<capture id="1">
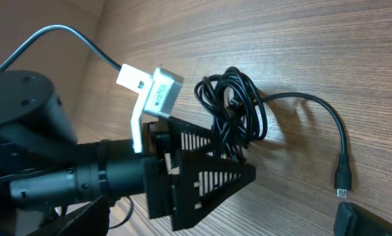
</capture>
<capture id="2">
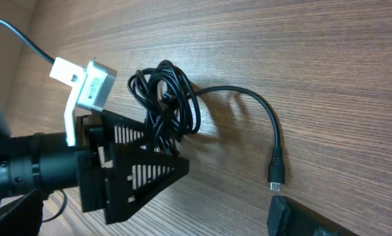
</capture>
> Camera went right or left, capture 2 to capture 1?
left
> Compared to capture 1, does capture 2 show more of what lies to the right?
yes
